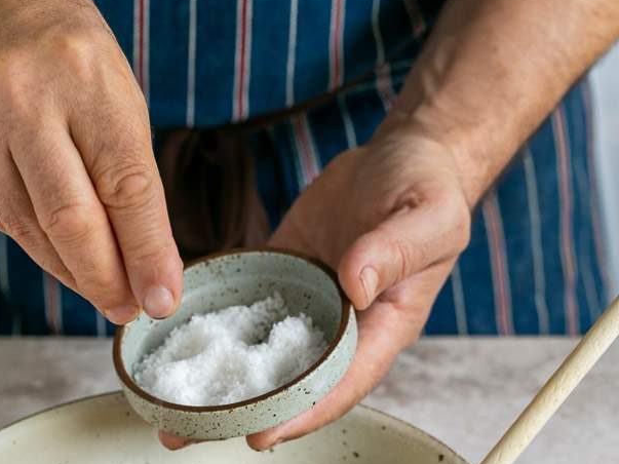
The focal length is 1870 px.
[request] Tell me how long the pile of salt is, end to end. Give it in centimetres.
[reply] about 8.8cm
